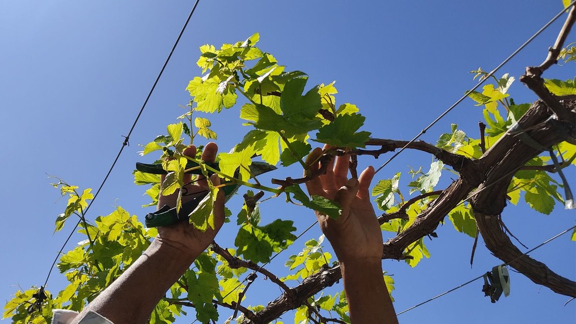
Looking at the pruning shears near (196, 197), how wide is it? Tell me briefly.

roughly 6.9 cm

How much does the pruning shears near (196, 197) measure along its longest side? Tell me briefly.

That's around 21.3 cm.

